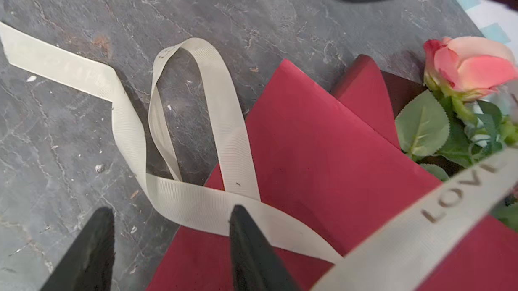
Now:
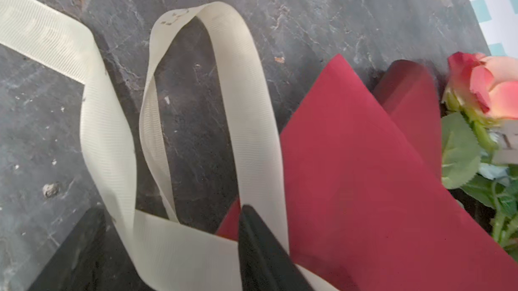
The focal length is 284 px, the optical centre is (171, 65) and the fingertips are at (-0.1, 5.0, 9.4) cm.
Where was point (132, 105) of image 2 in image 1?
[146, 113]
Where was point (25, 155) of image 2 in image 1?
[83, 148]
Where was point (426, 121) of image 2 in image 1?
[376, 100]
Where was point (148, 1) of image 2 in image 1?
[150, 44]
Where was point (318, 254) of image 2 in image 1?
[284, 200]
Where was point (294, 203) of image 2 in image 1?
[259, 165]
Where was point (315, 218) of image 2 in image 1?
[277, 174]
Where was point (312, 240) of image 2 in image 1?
[276, 188]
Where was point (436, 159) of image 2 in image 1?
[390, 128]
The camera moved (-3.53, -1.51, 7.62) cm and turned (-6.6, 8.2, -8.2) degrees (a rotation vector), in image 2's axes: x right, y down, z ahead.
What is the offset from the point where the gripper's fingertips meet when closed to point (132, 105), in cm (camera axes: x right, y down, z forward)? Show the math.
Match in image 1: (146, 113)
Lens distortion: small
Corrected for the turn = (146, 113) rotated by (6.6, -8.2, 8.2) degrees = (100, 74)
Disparity in x = 100 - 132 = -32 px
Pixels from centre = 100 - 171 = -71 px
Depth = (focal length · move right - pixels from centre · move ahead) / disparity = (284 · (-3.53) - (-71) · 7.62) / (-32) = (-1002.52 - (-541.02)) / (-32) = -461.5 / (-32) = 14.4 cm
Right of the camera = (x - centre x) · depth / focal length = (132 - 171) · 14.4 / 284 = -2.0 cm
Down from the camera = (y - centre y) · depth / focal length = (105 - 65) · 14.4 / 284 = 2.0 cm
From the fingertips = (right, down, depth) - fingertips = (-2.0, 2.0, 14.4) - (-0.1, 5.0, 9.4) = (-1.9, -3.0, 5.0) cm
Would closing now pinch that exact spot? no
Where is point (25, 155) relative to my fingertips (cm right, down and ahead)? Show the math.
Match in image 1: (83, 148)
Lens distortion: small
Corrected for the turn = (83, 148) rotated by (6.6, -8.2, 8.2) degrees = (30, 101)
Disparity in y = 101 - 155 = -54 px
Pixels from centre = 101 - 65 = 36 px
Depth = (focal length · move down - pixels from centre · move ahead) / disparity = (284 · (-1.51) - 36 · 7.62) / (-54) = (-428.84 - 274.32) / (-54) = -703.16 / (-54) = 13.0 cm
Right of the camera ≈ -6.7 cm
Down from the camera ≈ 3.9 cm
From the fingertips = (right, down, depth) - fingertips = (-6.7, 3.9, 13.0) - (-0.1, 5.0, 9.4) = (-6.6, -1.1, 3.6) cm
Would closing now pinch that exact spot? no
